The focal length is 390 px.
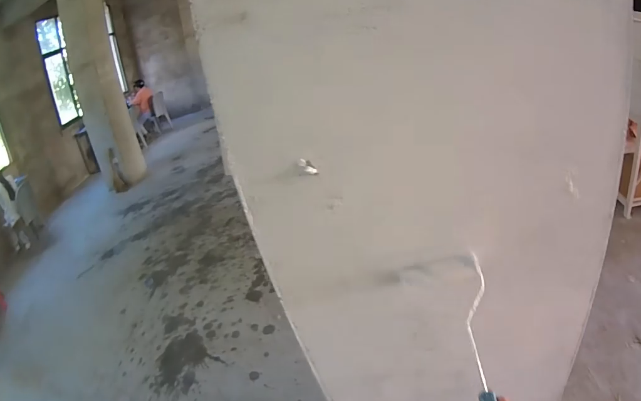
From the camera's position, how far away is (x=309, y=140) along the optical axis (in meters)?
0.431

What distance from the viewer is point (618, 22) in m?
0.309

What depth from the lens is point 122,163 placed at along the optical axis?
454.1cm

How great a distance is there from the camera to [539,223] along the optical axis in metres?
0.452

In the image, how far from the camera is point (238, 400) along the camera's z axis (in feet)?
5.769

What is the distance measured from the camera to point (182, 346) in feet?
7.043

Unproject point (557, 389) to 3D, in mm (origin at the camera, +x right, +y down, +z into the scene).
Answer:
(478, 407, 630)

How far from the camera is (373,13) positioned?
35.8cm

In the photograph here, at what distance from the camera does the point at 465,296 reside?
1.714ft

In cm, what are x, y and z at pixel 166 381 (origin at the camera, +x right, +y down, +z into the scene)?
(-94.3, 100.6, 193.9)

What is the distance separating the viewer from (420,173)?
43.8cm
